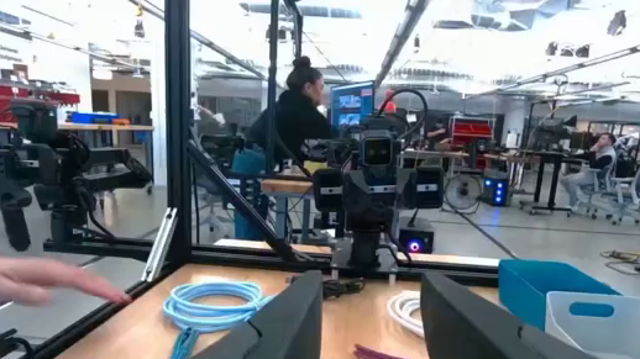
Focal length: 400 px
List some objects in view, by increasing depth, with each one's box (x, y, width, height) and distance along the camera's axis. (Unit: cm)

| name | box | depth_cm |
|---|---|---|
| blue plastic bin | [498, 259, 122, 72] | 60.4 |
| white coiled cable | [387, 291, 37, 47] | 62.1 |
| white office chair | [567, 158, 50, 62] | 502.1 |

